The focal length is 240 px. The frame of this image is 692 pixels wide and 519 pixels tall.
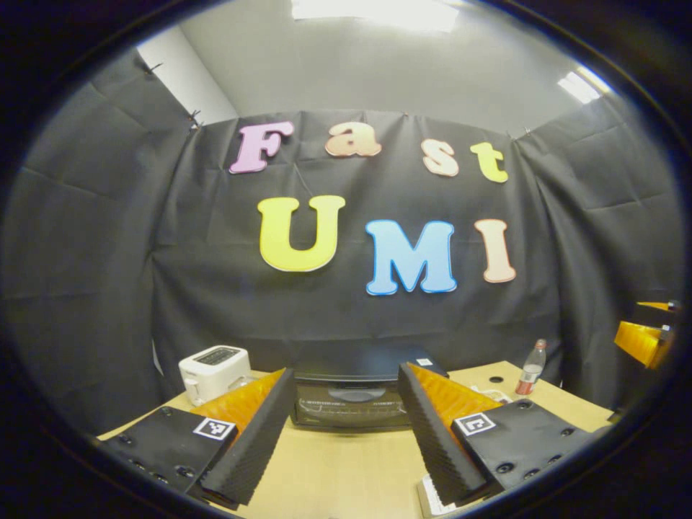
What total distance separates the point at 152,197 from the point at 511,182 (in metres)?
1.761

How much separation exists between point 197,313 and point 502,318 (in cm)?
124.8

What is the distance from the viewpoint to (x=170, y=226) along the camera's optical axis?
770mm

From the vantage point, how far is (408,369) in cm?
14.4

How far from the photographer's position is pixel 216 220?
84.8 cm

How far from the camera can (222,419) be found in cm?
6.8

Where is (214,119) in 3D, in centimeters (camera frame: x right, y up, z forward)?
(-102.2, 126.5, 126.9)

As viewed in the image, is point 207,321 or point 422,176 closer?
point 207,321

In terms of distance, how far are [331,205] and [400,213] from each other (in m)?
0.274

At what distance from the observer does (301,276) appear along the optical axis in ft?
2.663

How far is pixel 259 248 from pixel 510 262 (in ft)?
3.488

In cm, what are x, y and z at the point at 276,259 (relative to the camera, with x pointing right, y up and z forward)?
(-25.6, 0.2, 82.1)

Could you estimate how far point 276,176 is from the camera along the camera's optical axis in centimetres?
91.3

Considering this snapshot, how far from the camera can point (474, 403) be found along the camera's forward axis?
0.258 ft

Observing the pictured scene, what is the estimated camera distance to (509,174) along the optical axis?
38.38 inches

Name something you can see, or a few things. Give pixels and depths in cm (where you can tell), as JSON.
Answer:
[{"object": "black electric oven", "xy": [347, 405], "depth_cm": 40.5}, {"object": "white toaster", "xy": [213, 371], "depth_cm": 43.5}, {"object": "wooden table", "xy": [339, 468]}, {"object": "bottle", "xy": [530, 367]}]

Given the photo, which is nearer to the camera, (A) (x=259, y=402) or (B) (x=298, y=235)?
(A) (x=259, y=402)

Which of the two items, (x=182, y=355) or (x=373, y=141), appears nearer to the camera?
(x=182, y=355)
